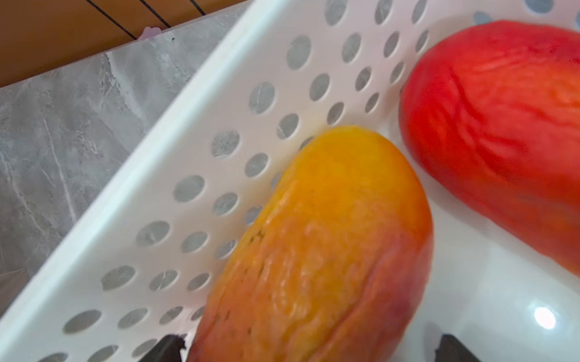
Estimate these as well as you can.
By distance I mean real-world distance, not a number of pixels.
What's the spatial distance between point (547,137) and point (242,128)? Roughly is fine. Answer: 8 cm
How far apart, point to point, are point (140,107) and point (455,313)? Roughly is fine. Answer: 22 cm
From where this photo was taken, how far away is point (140,107)? Roughly is fine. Answer: 22 cm
Which of point (51,176) and point (498,95) is at the greater distance from the camera? Answer: Point (51,176)
Where along the depth axis is point (50,47), counting from the camera? Roughly is fine. Answer: 30 cm
Give the depth of point (547,137) relative to the camera. Roughly is fine. Answer: 7 cm
Order point (242,128) and point (455,313) by distance to the camera: which is closest? Answer: Point (242,128)
